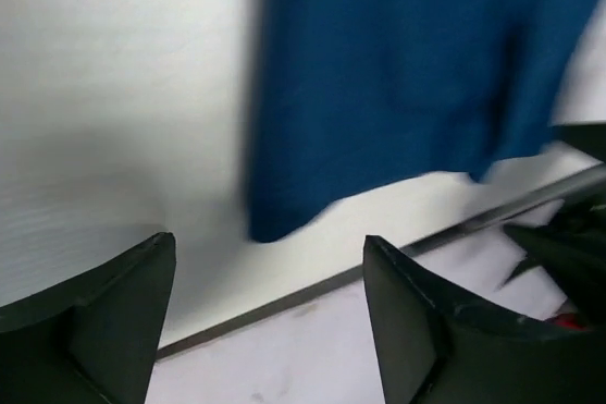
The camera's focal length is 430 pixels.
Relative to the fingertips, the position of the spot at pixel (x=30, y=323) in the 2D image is lower.
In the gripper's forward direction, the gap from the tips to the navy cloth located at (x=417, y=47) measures 0.063 metres.
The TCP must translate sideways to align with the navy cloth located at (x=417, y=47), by 0.056 metres right.
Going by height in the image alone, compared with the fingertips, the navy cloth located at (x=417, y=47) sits higher.
